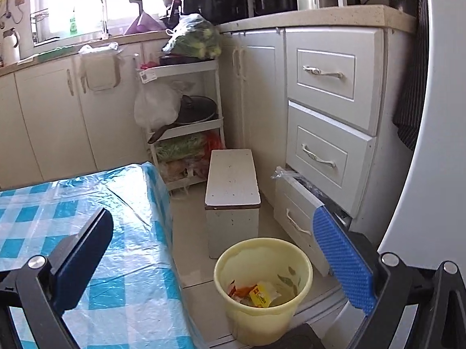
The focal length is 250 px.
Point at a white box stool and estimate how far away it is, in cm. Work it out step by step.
Pixel: (232, 201)
Opposite edges: (205, 204), (260, 203)
Apparent size = sqrt((260 - 205)^2 + (204 - 203)^2) = 55 px
Real size ≈ 16.4 cm
Depth = focal length * real size / apparent size = 250 * 16.4 / 55 = 74.5 cm
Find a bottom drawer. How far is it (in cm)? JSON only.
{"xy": [296, 204], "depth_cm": 70.8}
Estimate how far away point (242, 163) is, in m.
0.932
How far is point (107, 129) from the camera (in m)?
1.235
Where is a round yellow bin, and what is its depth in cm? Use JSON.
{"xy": [254, 260], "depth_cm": 58.6}
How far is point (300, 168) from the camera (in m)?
0.730
